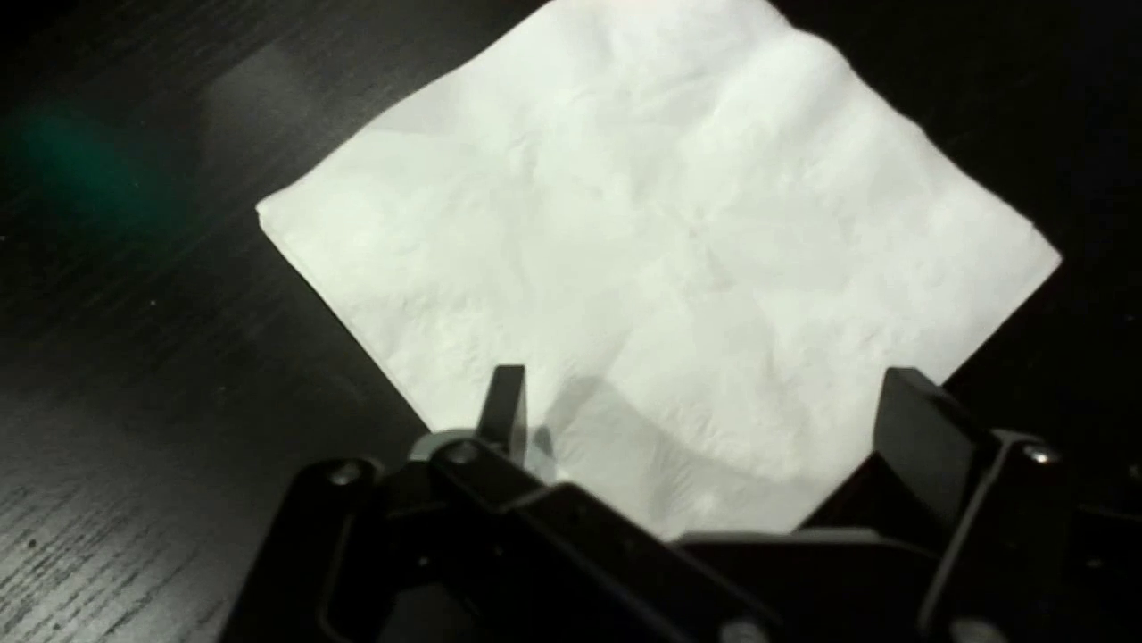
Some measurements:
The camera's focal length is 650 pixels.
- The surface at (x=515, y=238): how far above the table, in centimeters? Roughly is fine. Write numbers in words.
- Zero centimetres
